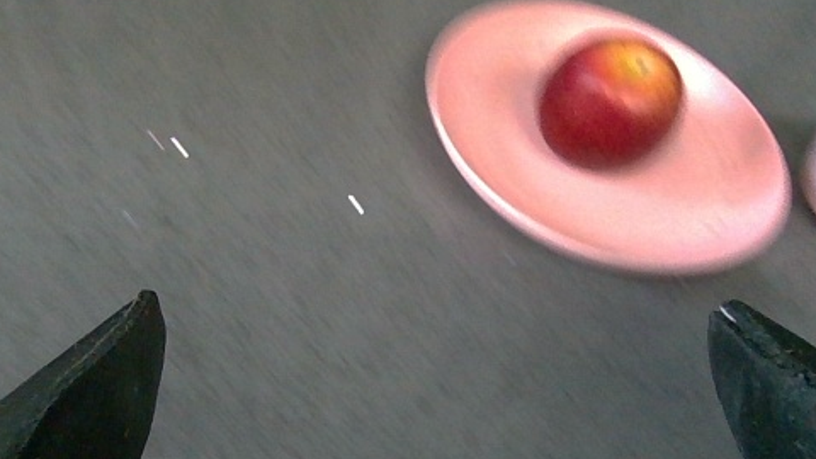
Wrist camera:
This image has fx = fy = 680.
Q: To push the plate near <696, 209> off the farther of the photo's left and right edges, which side of it do I poke, right or left?
A: right
Q: A person stands in front of the camera, facing it. Which of their hands, left or right, is farther from the plate near <696, 209>?
A: right
Q: Suppose the picture is rotated 270 degrees clockwise. Is the apple then in the bottom or top half?
A: top
